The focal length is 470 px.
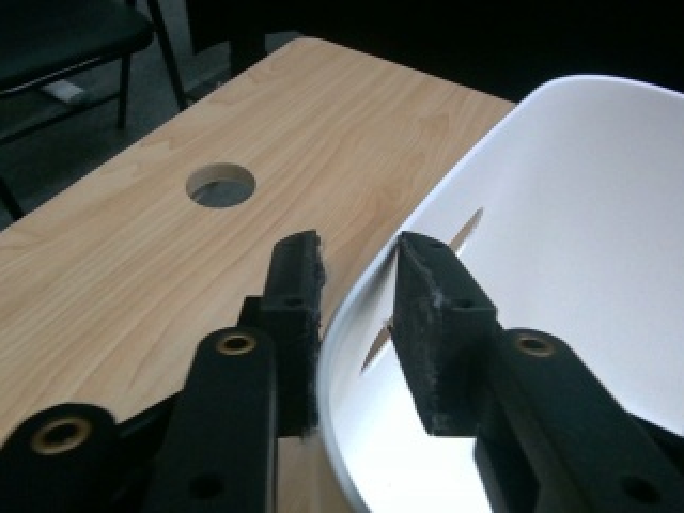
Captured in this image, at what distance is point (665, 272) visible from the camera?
0.221 m

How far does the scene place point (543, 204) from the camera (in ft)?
0.723

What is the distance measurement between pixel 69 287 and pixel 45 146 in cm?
120.0

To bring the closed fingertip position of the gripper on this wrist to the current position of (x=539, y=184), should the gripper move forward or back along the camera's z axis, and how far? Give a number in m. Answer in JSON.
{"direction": "forward", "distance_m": 0.101}

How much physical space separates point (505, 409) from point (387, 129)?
35.8 cm

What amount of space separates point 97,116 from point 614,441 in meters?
1.535

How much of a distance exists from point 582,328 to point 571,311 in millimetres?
10

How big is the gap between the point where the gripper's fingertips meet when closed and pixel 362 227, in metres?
0.207

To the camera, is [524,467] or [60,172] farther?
[60,172]

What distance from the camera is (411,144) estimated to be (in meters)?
0.389

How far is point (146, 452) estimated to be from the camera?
0.207 ft

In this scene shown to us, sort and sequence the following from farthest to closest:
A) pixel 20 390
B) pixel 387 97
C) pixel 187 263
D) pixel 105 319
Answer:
pixel 387 97
pixel 187 263
pixel 105 319
pixel 20 390

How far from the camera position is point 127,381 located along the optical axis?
229mm

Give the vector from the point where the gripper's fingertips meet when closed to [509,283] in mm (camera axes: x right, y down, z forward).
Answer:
(81, 6, 124)

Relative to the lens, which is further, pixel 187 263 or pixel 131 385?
pixel 187 263

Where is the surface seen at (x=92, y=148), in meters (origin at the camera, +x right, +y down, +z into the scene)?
(-0.685, -0.297, 1.232)

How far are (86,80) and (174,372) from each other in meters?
1.518

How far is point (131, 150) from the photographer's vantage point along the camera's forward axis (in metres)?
0.349

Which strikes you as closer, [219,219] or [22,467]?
[22,467]

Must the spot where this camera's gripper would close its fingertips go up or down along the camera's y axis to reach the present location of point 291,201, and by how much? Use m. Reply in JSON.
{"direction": "up", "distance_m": 0.046}

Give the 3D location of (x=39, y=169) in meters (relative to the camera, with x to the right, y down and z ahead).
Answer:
(-0.789, -0.226, 1.158)

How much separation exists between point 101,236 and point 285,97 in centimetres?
21.2

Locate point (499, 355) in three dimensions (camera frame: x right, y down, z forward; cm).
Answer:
(2.4, 1.5, 7.1)

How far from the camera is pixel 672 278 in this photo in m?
0.221

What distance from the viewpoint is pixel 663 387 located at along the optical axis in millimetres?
233

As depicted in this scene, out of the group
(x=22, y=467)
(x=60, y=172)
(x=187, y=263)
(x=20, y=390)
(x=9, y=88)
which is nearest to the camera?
(x=22, y=467)

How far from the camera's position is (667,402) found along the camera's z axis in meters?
0.233
